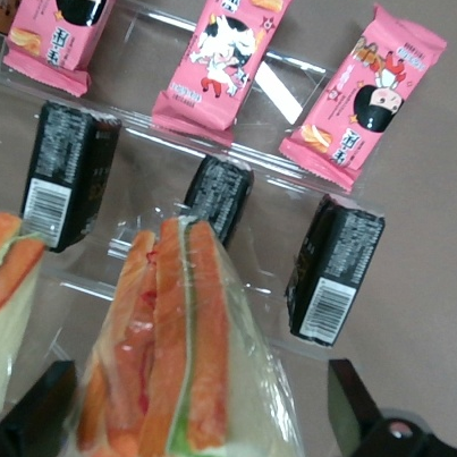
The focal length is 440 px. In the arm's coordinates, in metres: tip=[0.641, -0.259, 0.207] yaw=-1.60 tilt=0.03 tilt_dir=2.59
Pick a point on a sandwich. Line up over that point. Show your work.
Sandwich: at (174, 363)
Where the gripper would land: (206, 365)
Error right in the image ≈ -0.008 m
Error up in the image ≈ 0.011 m
Image right, in the arm's axes = (cos(yaw), sin(yaw)) = (cos(-1.60), sin(-1.60)) = (-0.029, -1.000)
Image up, in the arm's axes = (-sin(yaw), cos(yaw)) = (1.000, -0.029)
Move = error right · image right + error up · image up = -0.008 · (-0.029, -1.000) + 0.011 · (1.000, -0.029) = (0.011, 0.008) m
Target = tip + move = (0.641, -0.259) + (0.011, 0.008) = (0.652, -0.251) m
Length of the move = √(0.011² + 0.008²) = 0.014 m
Already lined up (within 0.02 m)? 0.014 < 0.02, so yes
